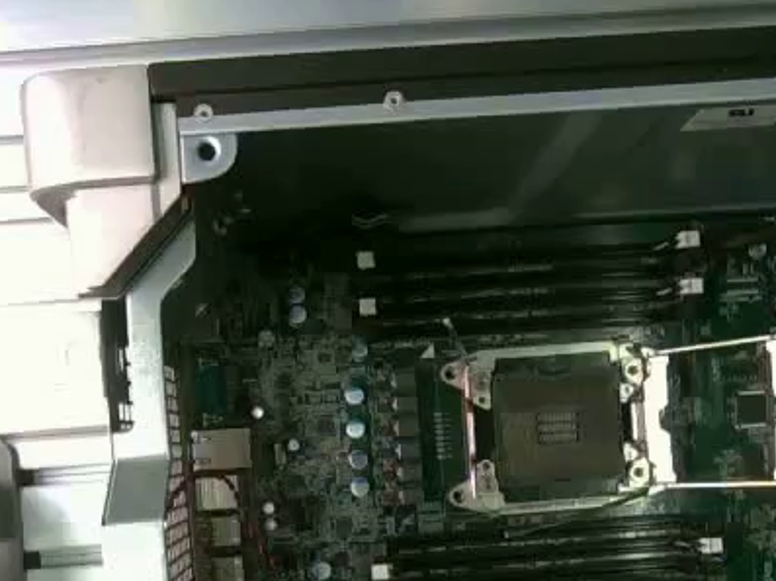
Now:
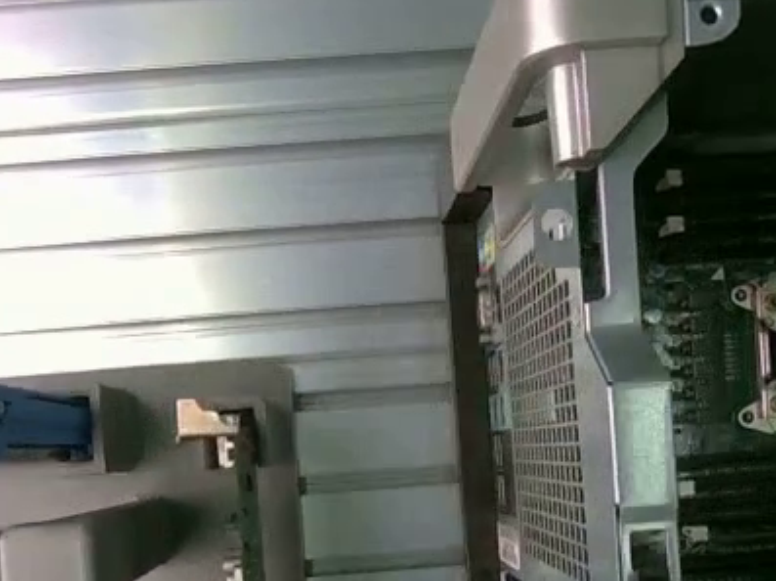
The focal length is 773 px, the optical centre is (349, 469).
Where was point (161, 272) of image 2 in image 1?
out of view
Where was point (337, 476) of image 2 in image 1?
[69, 549]
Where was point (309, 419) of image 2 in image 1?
[36, 495]
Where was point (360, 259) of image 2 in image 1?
hidden
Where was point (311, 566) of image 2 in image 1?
out of view
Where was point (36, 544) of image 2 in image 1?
out of view
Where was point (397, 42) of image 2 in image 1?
hidden
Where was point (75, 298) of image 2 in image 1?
out of view
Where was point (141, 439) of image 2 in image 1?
out of view
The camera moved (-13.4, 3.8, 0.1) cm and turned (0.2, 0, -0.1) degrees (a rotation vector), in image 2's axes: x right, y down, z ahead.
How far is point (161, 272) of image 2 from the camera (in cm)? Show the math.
Same point in image 1: out of view, so can't triangulate
Estimated depth ≈ 36.8 cm
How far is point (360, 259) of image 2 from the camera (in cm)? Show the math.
Same point in image 1: hidden, so can't triangulate
Estimated depth ≈ 36.8 cm
